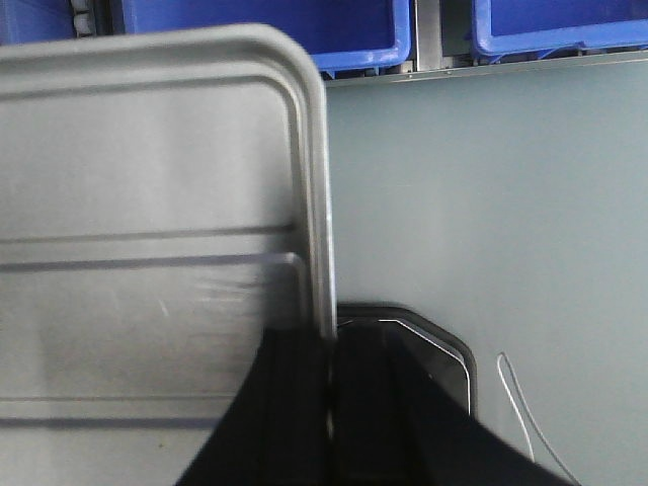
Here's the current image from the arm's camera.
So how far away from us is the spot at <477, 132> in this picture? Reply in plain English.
Along the camera's viewing axis, the spot at <477, 132> is 984 millimeters out.
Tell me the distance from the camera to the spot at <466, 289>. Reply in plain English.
From the lens, the spot at <466, 289> is about 939 millimeters away.
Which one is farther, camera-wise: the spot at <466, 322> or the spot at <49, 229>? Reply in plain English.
Comparing the spot at <466, 322> with the spot at <49, 229>, the object at greater depth is the spot at <466, 322>.
